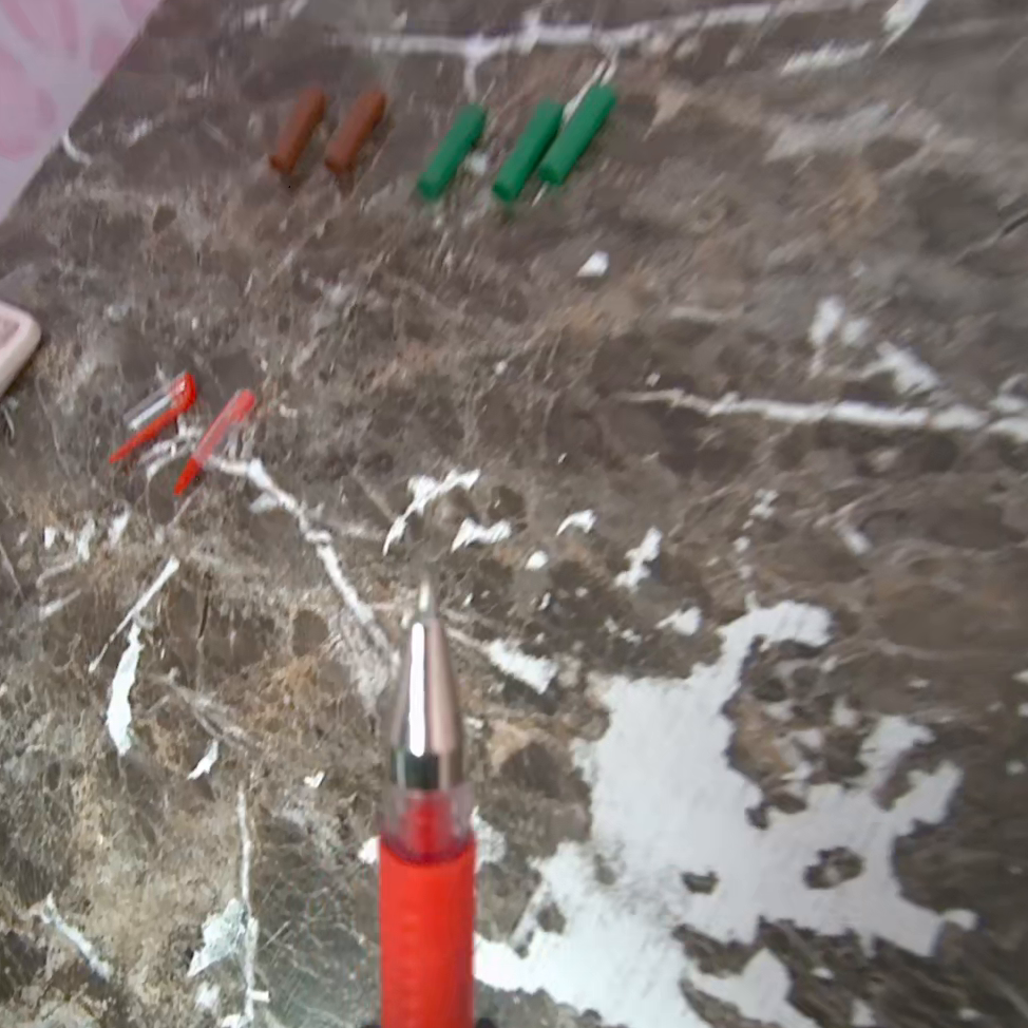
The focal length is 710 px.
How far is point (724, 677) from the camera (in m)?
0.21
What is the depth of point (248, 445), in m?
0.31
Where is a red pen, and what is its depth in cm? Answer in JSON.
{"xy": [236, 411], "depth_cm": 30.5}
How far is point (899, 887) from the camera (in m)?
0.18
